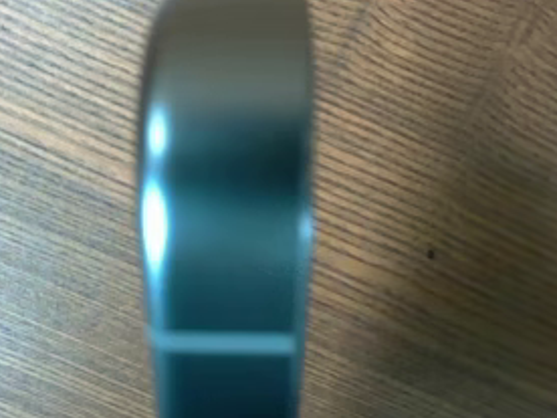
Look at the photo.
The spot at pixel column 432, row 63 is at a depth of 173 mm.
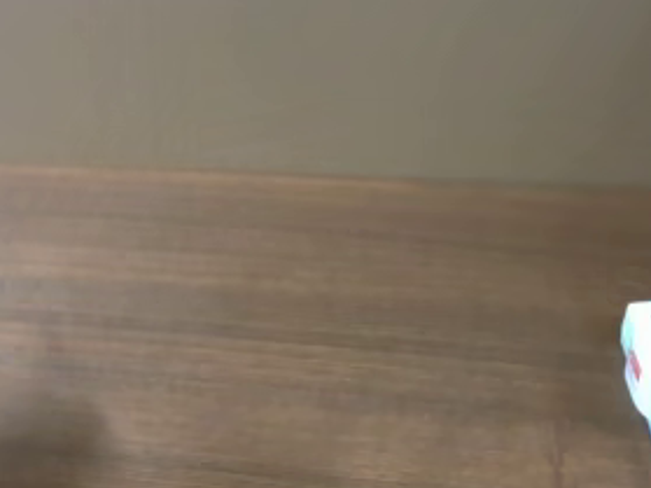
The spot at pixel column 603, row 265 is at a depth of 512 mm.
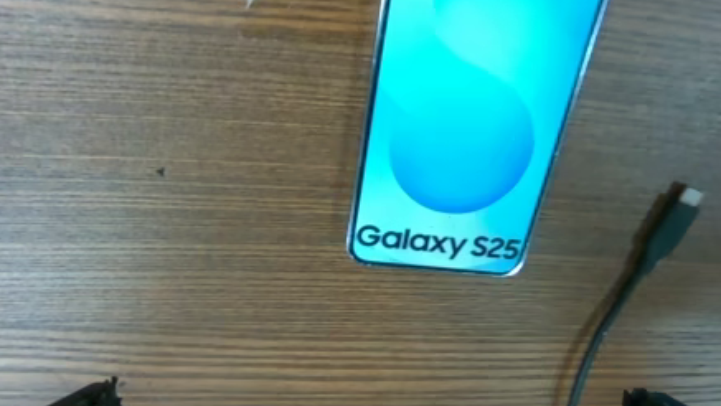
The spot at pixel column 241, row 147 is at a depth of 191 mm.
